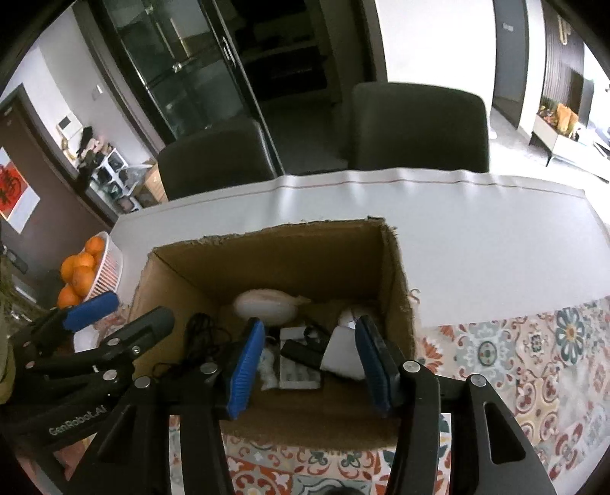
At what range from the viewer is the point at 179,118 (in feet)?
3.858

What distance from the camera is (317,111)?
6.805 ft

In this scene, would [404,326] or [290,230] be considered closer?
[404,326]

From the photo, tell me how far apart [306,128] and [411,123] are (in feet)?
5.630

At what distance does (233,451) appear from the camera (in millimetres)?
215

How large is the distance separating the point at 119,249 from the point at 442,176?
80.1 cm

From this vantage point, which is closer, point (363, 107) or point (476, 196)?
point (476, 196)

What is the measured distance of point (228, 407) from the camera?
0.062 meters

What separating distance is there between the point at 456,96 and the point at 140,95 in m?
1.702

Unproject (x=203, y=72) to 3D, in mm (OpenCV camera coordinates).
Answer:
(-594, -1074, 904)

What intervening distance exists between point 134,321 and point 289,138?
6.845 ft

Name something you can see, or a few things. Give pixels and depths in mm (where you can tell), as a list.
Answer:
- white square adapter [341,354]: 189 mm
- patterned cloth [534,362]
- open cardboard box [393,274]: 156 mm

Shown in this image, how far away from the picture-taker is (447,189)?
0.349 m

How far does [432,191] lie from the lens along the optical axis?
0.352 metres

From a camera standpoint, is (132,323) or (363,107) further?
(363,107)

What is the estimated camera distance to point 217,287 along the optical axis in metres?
0.268

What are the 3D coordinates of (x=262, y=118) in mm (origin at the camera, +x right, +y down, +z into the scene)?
(-276, -854, 1189)

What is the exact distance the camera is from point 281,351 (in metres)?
0.251
